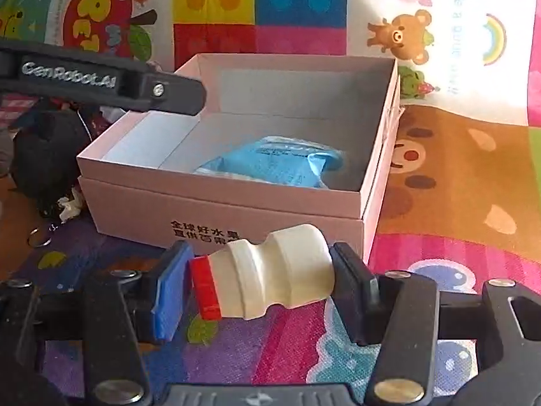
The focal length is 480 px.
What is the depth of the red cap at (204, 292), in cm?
12.6
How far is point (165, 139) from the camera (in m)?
0.422
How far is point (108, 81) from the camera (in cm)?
16.6
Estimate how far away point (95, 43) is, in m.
0.576
